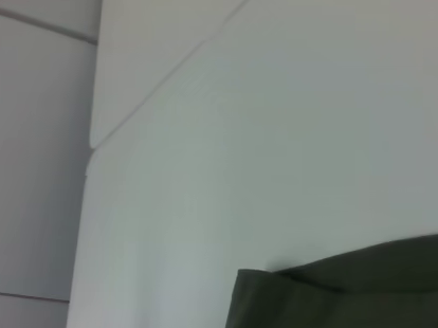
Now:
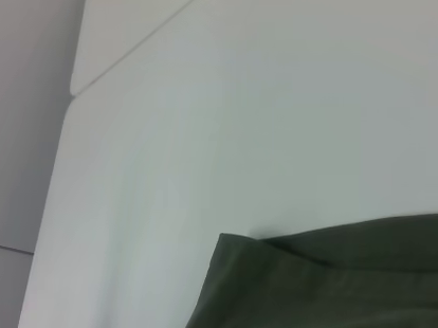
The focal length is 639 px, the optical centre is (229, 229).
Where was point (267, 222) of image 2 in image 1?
[280, 255]
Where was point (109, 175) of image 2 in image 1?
[132, 221]
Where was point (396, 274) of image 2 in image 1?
[400, 295]
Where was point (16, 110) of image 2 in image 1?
[41, 167]
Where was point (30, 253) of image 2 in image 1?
[65, 301]
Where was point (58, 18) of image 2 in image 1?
[73, 76]
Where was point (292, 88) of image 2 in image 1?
[292, 126]
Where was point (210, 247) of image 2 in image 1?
[230, 282]
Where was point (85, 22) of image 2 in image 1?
[98, 78]
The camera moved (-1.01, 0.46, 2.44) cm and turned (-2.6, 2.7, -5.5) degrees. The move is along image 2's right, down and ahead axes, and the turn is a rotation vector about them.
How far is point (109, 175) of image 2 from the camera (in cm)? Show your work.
In image 1: (132, 221)
Lens distortion: small
With the camera's turn undone = (132, 221) rotated by (2.6, -2.7, 5.5) degrees = (103, 181)
Shift in x = 103 - 109 = -6 px, too small to triangulate
Estimated depth ≈ 65.9 cm
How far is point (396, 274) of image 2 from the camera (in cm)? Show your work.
In image 1: (400, 295)
Lens distortion: small
With the camera's turn undone = (400, 295) rotated by (2.6, -2.7, 5.5) degrees = (362, 280)
Shift in x = 362 - 396 = -34 px
Pixels from centre = 362 - 229 = 133 px
Depth = (focal length * move right - pixels from centre * move ahead) / shift = (639 * (-1.01) - 133 * 2.44) / (-34) = (-645.39 - 324.52) / (-34) = -969.91 / (-34) = 28.5 cm
